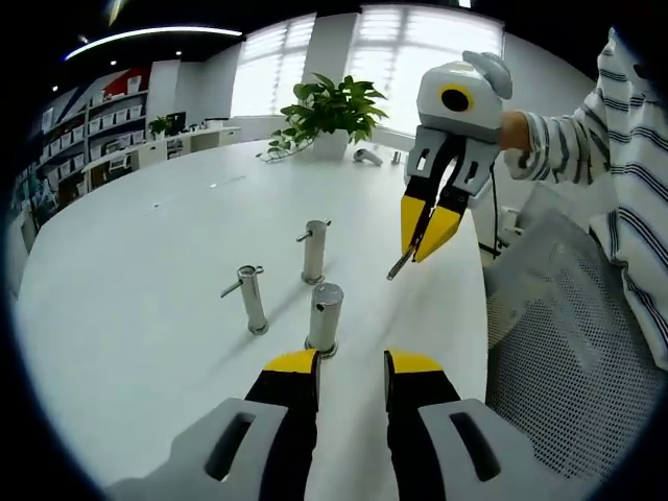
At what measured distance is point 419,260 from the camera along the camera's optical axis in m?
0.159

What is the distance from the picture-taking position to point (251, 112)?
2.837 metres

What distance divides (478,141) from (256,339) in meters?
0.259

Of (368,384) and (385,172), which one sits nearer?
(368,384)

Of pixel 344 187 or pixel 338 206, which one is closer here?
pixel 338 206

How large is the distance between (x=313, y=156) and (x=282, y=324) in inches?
30.98

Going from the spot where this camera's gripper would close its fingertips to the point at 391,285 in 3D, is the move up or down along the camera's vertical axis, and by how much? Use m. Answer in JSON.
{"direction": "up", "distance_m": 0.023}

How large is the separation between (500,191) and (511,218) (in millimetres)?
454

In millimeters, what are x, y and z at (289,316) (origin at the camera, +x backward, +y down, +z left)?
(-188, 56, 53)

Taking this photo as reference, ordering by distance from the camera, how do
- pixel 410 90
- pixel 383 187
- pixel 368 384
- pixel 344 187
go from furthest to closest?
pixel 410 90 → pixel 383 187 → pixel 344 187 → pixel 368 384

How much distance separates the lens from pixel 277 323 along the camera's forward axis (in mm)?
179

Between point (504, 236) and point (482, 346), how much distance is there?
1.621m

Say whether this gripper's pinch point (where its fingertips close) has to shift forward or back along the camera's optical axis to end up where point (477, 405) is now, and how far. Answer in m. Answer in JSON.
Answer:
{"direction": "back", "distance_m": 0.065}

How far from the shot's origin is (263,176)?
1.688 ft

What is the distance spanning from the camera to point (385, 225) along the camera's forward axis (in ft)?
1.226

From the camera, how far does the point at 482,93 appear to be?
11.2 cm

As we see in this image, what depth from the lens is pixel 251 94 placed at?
268.3 centimetres

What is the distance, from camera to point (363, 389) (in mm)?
141

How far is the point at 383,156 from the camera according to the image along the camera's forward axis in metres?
1.138

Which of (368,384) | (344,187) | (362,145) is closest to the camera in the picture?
(368,384)

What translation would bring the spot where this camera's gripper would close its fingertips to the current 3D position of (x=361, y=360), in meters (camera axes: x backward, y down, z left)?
(-0.048, 0.027, -0.007)

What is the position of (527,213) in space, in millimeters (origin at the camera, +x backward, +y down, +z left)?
(-1457, -365, -1589)

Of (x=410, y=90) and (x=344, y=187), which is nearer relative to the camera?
(x=344, y=187)

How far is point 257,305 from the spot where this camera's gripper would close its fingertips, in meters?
0.082

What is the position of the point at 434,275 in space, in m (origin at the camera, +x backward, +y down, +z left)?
(-0.277, 0.027, -0.114)

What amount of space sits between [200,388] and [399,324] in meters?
0.183

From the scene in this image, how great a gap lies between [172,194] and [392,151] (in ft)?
4.752
